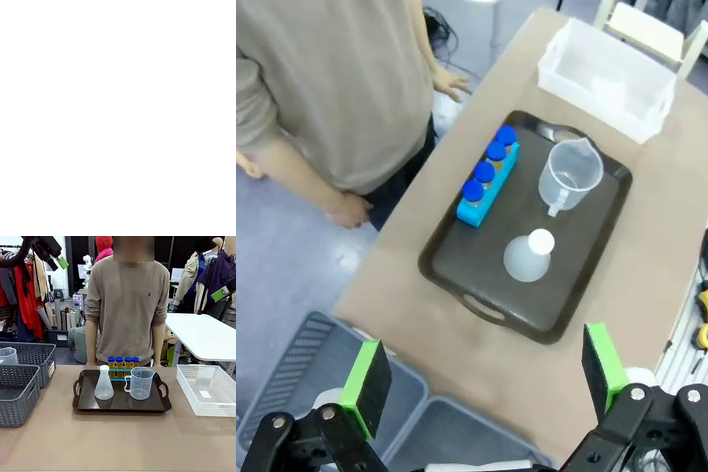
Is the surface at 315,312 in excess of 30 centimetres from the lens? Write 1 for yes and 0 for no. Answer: 1
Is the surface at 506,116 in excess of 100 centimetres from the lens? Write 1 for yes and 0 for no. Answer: 0
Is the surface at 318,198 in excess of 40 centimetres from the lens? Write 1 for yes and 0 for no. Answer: 1
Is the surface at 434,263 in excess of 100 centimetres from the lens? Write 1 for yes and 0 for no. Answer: 0
